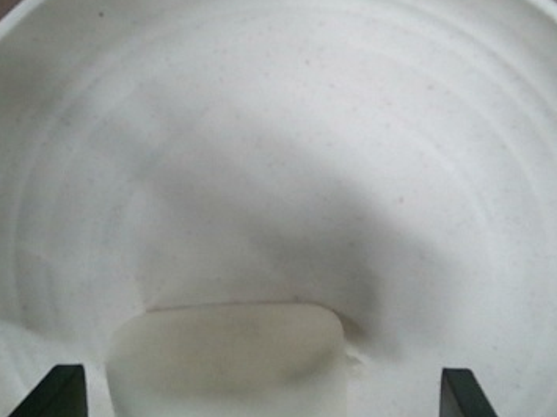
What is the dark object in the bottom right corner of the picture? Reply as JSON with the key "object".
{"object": "gripper fingertip"}
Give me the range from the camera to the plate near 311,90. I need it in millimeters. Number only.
155
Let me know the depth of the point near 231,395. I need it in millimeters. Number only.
160
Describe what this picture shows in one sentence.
A close-up view of a smooth, off-white block with rounded corners sitting in a white, lightly speckled round dish, with two dark gripper tips at the bottom corners.
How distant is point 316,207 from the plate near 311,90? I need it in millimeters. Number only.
32
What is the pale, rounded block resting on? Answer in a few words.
A white plate or shallow bowl
